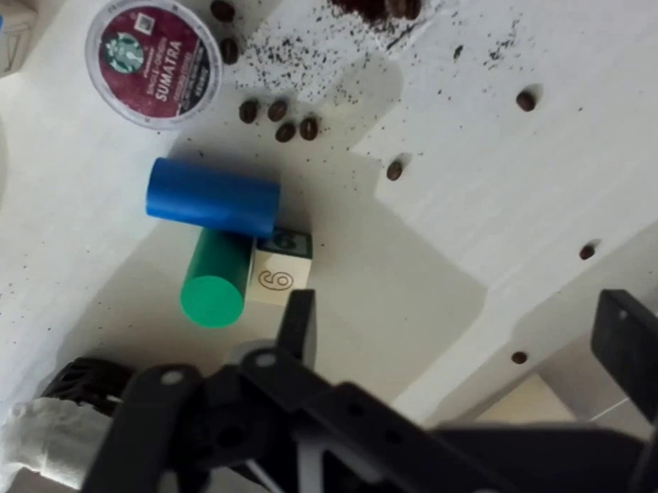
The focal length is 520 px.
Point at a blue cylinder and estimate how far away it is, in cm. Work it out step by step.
Location: (202, 197)
Edge pixels: (149, 185), (276, 212)
Span in pixels = sqrt((276 - 149)^2 + (212 - 185)^2) = 130 px
Real span: about 5.8 cm
Distance from the camera = focal length * real span / span in pixels = 520 * 5.8 / 130 = 23.2 cm
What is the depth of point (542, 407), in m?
0.323
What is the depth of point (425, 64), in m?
0.250
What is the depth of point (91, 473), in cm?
8.4
